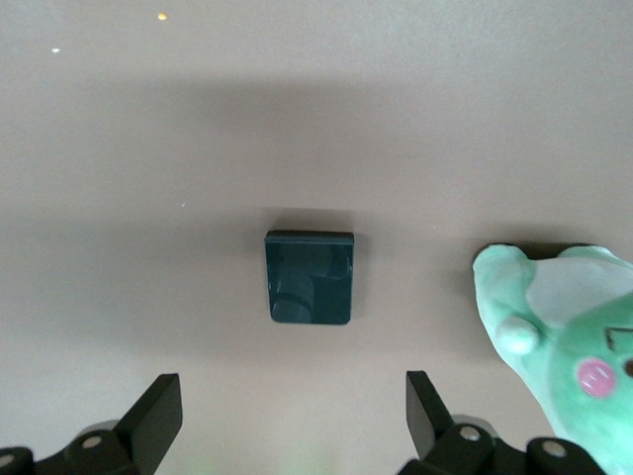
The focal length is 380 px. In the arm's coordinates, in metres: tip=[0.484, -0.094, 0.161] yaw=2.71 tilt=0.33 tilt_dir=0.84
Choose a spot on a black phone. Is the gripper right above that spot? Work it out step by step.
Black phone: pixel (310, 277)
Spot straight below the gripper: (322, 231)
Gap right in the image ≈ -0.010 m
Gap up in the image ≈ -0.038 m
Image right, in the arm's axes = (cos(yaw), sin(yaw)) = (cos(2.71), sin(2.71)) = (-0.908, 0.418)
Image up, in the arm's axes = (-sin(yaw), cos(yaw)) = (-0.418, -0.908)
Move = gap right × image right + gap up × image up = -0.010 × (-0.908, 0.418) + (-0.038) × (-0.418, -0.908) = (0.025, 0.030) m
New position = tip + move = (0.484, -0.094) + (0.025, 0.030) = (0.509, -0.064) m
Length of the move = √(0.025² + 0.030²) = 0.039 m
Lined up (within 0.02 m)? 0.039 ≥ 0.02, so no
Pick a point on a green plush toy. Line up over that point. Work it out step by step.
Green plush toy: pixel (574, 346)
Spot straight below the gripper: (322, 231)
Gap right in the image ≈ 0.136 m
Gap up in the image ≈ -0.006 m
Image right, in the arm's axes = (cos(yaw), sin(yaw)) = (cos(2.71), sin(2.71)) = (-0.908, 0.418)
Image up, in the arm's axes = (-sin(yaw), cos(yaw)) = (-0.418, -0.908)
Move = gap right × image right + gap up × image up = 0.136 × (-0.908, 0.418) + (-0.006) × (-0.418, -0.908) = (-0.121, 0.062) m
New position = tip + move = (0.484, -0.094) + (-0.121, 0.062) = (0.363, -0.032) m
Length of the move = √((-0.121)² + 0.062²) = 0.136 m
Already lined up (within 0.02 m)? 0.136 ≥ 0.02, so no
